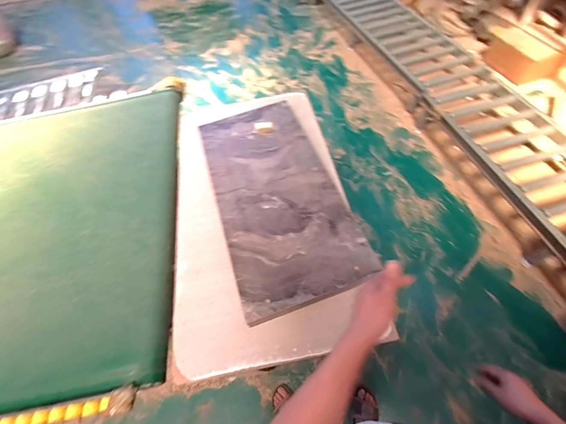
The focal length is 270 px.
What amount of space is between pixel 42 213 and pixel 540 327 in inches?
87.94

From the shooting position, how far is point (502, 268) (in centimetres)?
151.2

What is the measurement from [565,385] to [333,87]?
97.56 inches

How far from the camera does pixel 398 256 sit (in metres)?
1.586

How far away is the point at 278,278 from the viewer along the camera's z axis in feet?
2.290

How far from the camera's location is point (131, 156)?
102.5 centimetres

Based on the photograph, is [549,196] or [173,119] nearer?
[173,119]

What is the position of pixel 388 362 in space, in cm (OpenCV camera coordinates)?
(52.7, 75.1, 133.4)

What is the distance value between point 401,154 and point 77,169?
6.326ft

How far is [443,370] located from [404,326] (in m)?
0.250

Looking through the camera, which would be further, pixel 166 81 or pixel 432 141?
pixel 432 141

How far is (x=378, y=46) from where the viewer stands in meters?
2.437

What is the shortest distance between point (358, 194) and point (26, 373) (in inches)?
65.23

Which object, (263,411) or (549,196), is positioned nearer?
(263,411)

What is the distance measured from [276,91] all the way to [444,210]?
1781 millimetres

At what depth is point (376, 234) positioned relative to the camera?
164.3 centimetres

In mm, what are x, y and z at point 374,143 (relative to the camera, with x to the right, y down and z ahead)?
(695, -526, 2033)

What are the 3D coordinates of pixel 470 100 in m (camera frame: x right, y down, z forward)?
(1.509, -0.902, 2.154)

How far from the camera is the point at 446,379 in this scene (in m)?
1.278

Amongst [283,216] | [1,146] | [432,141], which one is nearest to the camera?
[283,216]

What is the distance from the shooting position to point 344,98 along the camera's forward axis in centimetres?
234.1

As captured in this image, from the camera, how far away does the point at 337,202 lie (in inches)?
31.52

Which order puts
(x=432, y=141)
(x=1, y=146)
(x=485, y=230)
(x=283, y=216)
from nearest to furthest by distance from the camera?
(x=283, y=216) < (x=1, y=146) < (x=485, y=230) < (x=432, y=141)
